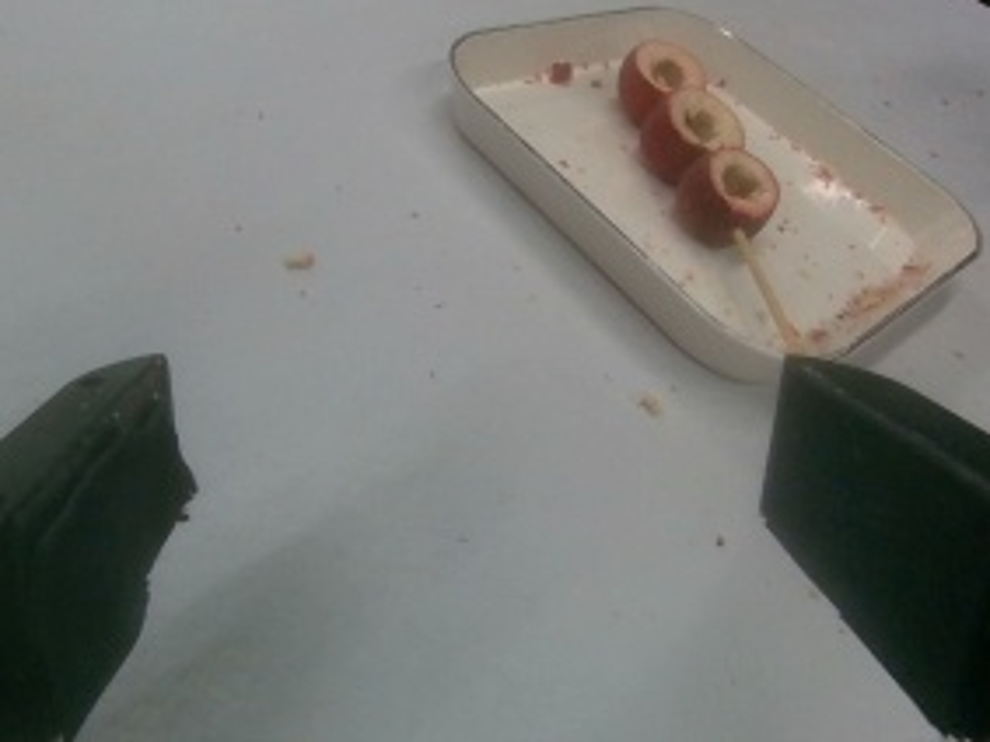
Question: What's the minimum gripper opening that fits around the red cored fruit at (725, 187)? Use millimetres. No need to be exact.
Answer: My estimate is 29 mm.

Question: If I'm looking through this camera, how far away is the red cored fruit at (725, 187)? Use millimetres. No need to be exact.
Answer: It's 232 mm away.

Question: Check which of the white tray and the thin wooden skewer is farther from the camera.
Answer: The white tray is the farther one.

